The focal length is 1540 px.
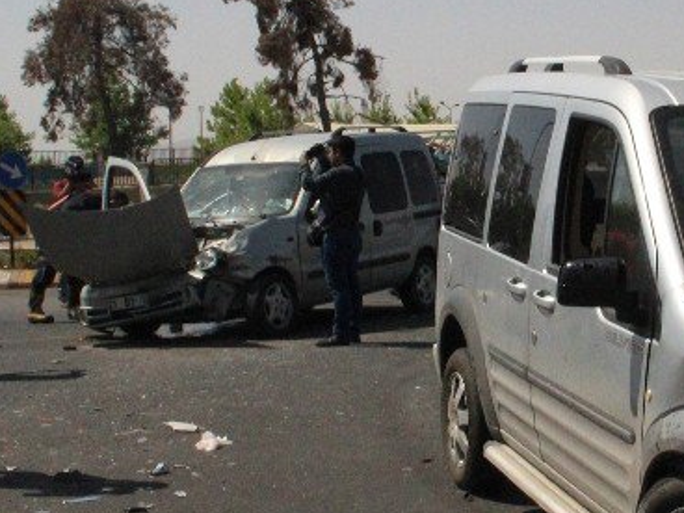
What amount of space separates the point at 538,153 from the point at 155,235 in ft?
25.0

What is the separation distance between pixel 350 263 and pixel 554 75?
6.54m

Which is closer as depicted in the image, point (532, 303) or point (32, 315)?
point (532, 303)

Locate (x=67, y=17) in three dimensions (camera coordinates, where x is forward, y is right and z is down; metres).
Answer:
(46.13, -7.78, -6.88)

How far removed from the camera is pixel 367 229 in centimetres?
1484

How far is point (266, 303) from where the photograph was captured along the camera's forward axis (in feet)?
46.2

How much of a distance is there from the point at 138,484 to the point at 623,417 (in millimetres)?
3557

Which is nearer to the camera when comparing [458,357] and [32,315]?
[458,357]

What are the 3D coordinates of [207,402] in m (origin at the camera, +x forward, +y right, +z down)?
(10.52, -0.88, 0.97)

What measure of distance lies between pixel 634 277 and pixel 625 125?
0.68m

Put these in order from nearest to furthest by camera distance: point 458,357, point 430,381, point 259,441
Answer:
point 458,357 < point 259,441 < point 430,381

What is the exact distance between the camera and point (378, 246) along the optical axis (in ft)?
48.9

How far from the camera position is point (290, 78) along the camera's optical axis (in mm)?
45461

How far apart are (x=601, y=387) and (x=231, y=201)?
9.83 m

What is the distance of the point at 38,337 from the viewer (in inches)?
574

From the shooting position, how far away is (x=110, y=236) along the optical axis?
13.5m

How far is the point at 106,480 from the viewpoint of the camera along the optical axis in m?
8.20

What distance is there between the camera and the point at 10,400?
1085 centimetres

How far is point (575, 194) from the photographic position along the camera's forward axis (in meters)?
5.98

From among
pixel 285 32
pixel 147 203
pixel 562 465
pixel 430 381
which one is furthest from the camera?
pixel 285 32

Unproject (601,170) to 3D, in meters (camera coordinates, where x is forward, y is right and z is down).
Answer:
(5.77, 0.98, -0.33)

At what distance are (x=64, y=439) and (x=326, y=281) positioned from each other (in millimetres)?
5223

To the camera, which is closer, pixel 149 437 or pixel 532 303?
pixel 532 303
